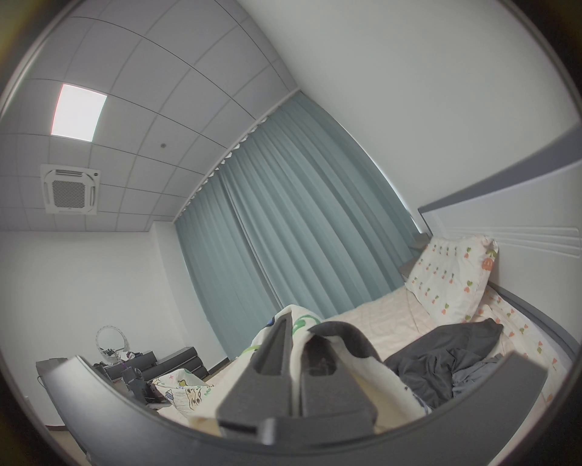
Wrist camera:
**Of the spot at (242,327) and the spot at (409,193), which lies nearer to the camera?
A. the spot at (242,327)
B. the spot at (409,193)**
B.

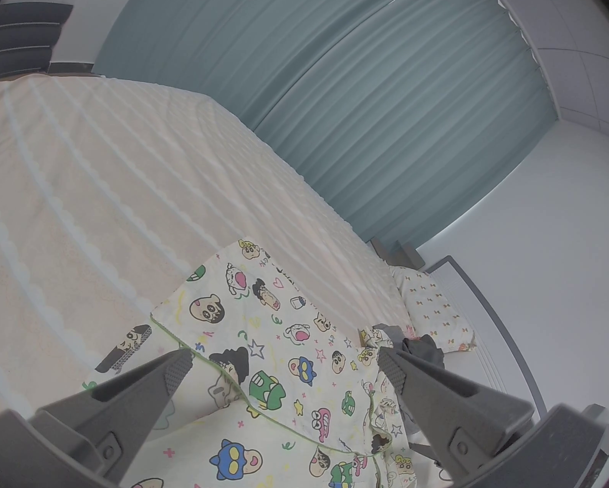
**Of the spot at (441,267) and the spot at (138,334), which lies nearer to the camera?
A. the spot at (441,267)
B. the spot at (138,334)**
B.

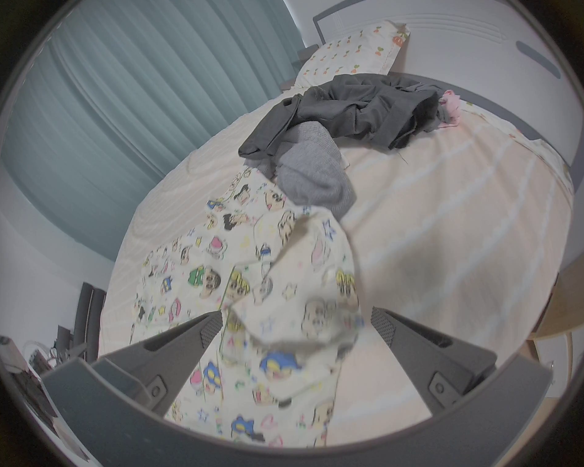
**Of the spot at (407,124) and the spot at (415,238), which lies nearer to the camera?
A. the spot at (407,124)
B. the spot at (415,238)**
B.

